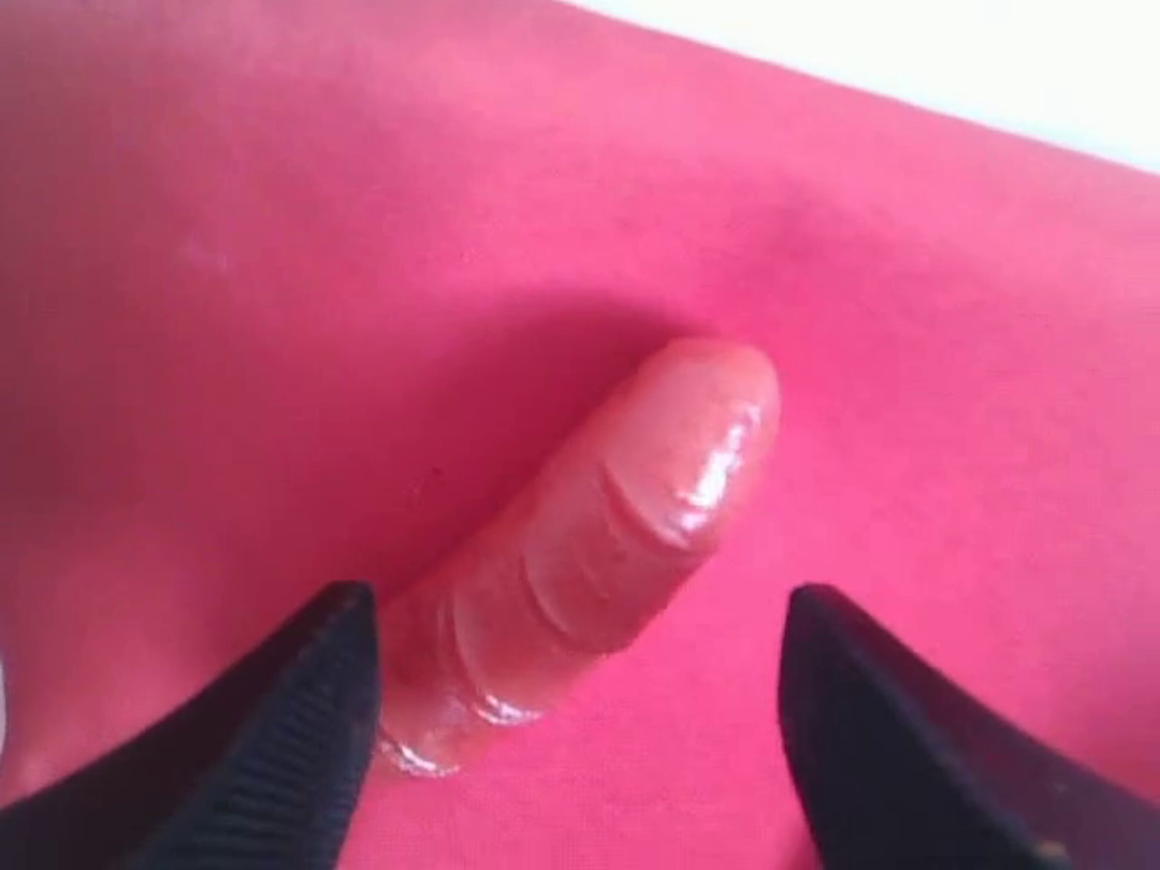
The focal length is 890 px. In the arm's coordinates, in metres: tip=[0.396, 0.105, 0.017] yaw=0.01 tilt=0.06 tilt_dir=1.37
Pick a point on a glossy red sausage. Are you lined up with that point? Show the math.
Glossy red sausage: at (617, 526)
Where the gripper would land: (587, 638)
Error right in the image ≈ 0.003 m
Error up in the image ≈ 0.016 m
Image right, in the arm's axes = (cos(yaw), sin(yaw)) = (cos(0.01), sin(0.01)) = (1.000, 0.010)
Image up, in the arm's axes = (-sin(yaw), cos(yaw)) = (-0.010, 1.000)
Move = error right × image right + error up × image up = 0.003 × (1.000, 0.010) + 0.016 × (-0.010, 1.000) = (0.003, 0.016) m
Goal = tip + move = (0.396, 0.105) + (0.003, 0.016) = (0.399, 0.121) m
Distance to move = √(0.003² + 0.016²) = 0.016 m
Lined up (within 0.02 m)? 0.016 < 0.02, so yes
